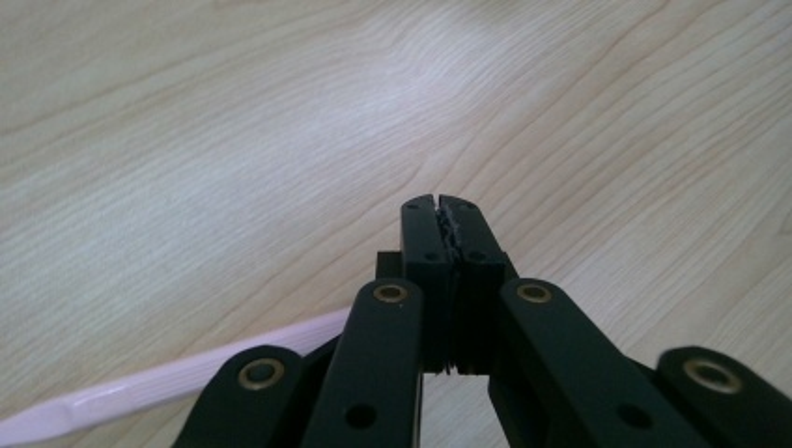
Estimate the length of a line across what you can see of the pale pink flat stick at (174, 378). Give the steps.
Physical size ≈ 1.2 cm
Endpoints: (170, 363), (180, 395)
Size in pixels = √((180 - 170)² + (395 - 363)²) = 34 px
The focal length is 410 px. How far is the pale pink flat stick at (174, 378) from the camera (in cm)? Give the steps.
Depth = focal length · physical size / size in pixels = 410 · 1.2 / 34 = 14.5 cm
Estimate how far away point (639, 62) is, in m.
0.192
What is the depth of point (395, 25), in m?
0.169
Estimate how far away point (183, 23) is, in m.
0.152
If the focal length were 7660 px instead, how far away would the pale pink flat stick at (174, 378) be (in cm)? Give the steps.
Depth = focal length · physical size / size in pixels = 7660 · 1.2 / 34 = 270.4 cm
